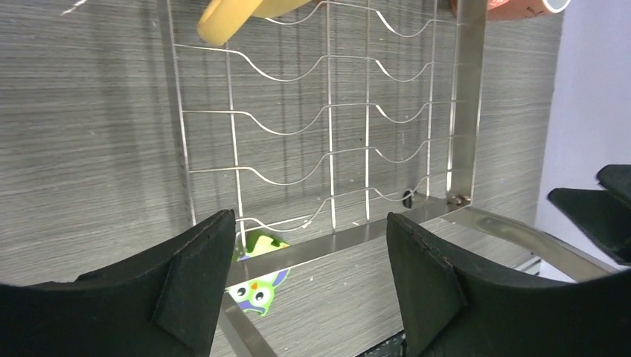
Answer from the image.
> Depth of point 327,323 from the viewer?
36.4 centimeters.
> Camera distance of point 476,299?
6.9 centimeters.
> Is the distance from the camera to point 118,251 smaller than the distance from the camera to point 44,124?
No.
> Work out how far point 377,207 is from the camera's viewpoint.
37.4 centimeters.
> I need to know: is point 188,80 over 10 centimeters from the camera?
Yes.
> how far between point 44,124 and point 118,251
9.8 centimeters.
